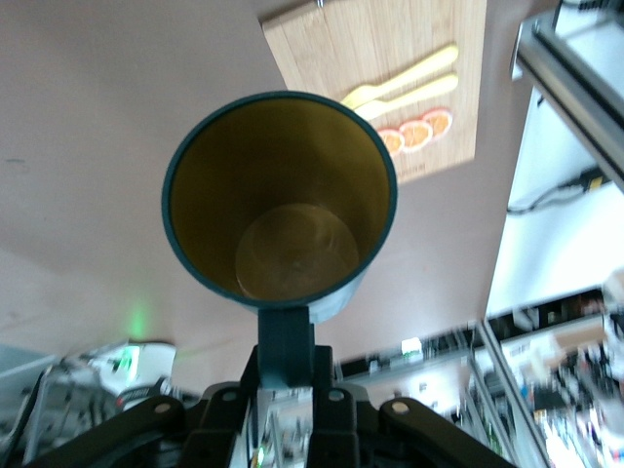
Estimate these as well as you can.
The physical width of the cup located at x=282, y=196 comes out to 0.081 meters.
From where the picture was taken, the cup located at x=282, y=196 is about 0.216 meters away.
